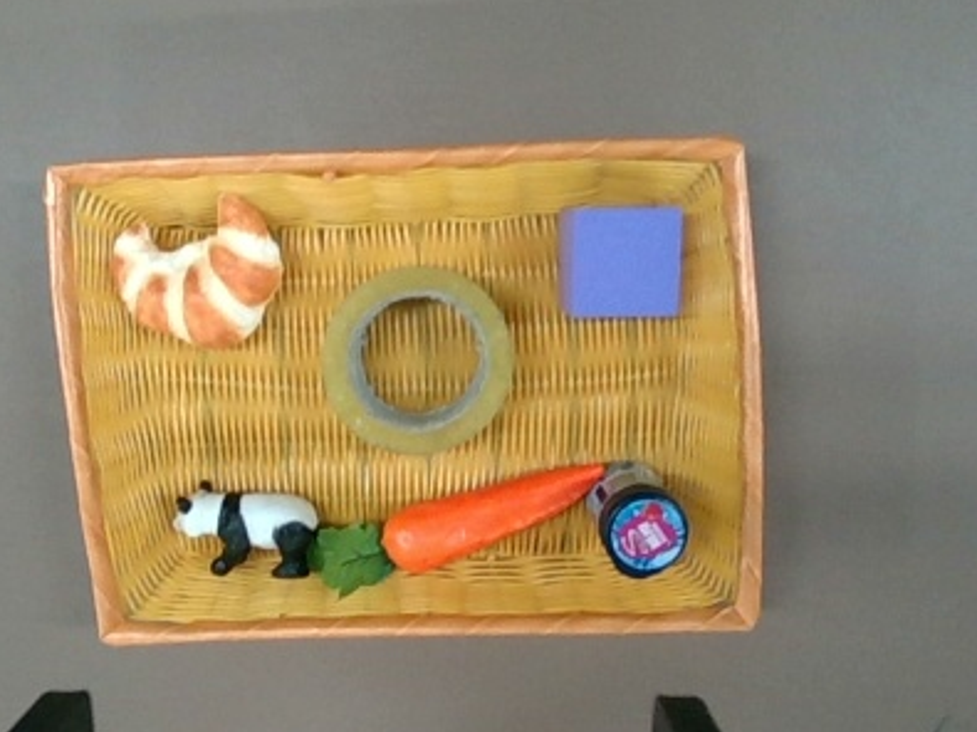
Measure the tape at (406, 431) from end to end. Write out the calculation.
True span ≈ 11.1 cm
Endpoints: (322, 361), (513, 361)
Apparent span = 513 - 322 = 191 px
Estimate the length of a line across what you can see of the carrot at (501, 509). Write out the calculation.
True span ≈ 14.0 cm
Endpoints: (387, 548), (603, 476)
Apparent span = sqrt((603 - 387)^2 + (548 - 476)^2) = 228 px
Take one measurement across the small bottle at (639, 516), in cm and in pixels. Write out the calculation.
True span ≈ 4.4 cm
Endpoints: (602, 535), (673, 500)
Apparent span = sqrt((673 - 602)^2 + (535 - 500)^2) = 79 px
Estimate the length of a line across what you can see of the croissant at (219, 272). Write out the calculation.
True span ≈ 9.6 cm
Endpoints: (126, 305), (278, 252)
Apparent span = sqrt((278 - 126)^2 + (305 - 252)^2) = 161 px
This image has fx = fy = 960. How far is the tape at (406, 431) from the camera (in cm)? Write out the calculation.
Distance from the camera = focal length * true span / apparent span = 960 * 11.1 / 191 = 55.8 cm
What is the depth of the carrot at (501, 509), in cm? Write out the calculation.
Distance from the camera = focal length * true span / apparent span = 960 * 14.0 / 228 = 58.9 cm
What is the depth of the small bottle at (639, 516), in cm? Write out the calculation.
Distance from the camera = focal length * true span / apparent span = 960 * 4.4 / 79 = 53.5 cm
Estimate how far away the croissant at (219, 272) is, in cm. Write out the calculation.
Distance from the camera = focal length * true span / apparent span = 960 * 9.6 / 161 = 57.2 cm
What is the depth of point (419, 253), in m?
0.601
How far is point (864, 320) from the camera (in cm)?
60.1
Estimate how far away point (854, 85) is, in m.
0.583
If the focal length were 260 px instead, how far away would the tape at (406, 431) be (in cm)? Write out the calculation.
Distance from the camera = focal length * true span / apparent span = 260 * 11.1 / 191 = 15.1 cm
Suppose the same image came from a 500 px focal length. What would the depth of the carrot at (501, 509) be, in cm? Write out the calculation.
Distance from the camera = focal length * true span / apparent span = 500 * 14.0 / 228 = 30.7 cm
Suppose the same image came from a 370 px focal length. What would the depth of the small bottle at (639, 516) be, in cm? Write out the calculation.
Distance from the camera = focal length * true span / apparent span = 370 * 4.4 / 79 = 20.6 cm
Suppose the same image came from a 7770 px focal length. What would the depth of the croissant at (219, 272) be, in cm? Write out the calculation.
Distance from the camera = focal length * true span / apparent span = 7770 * 9.6 / 161 = 463.3 cm
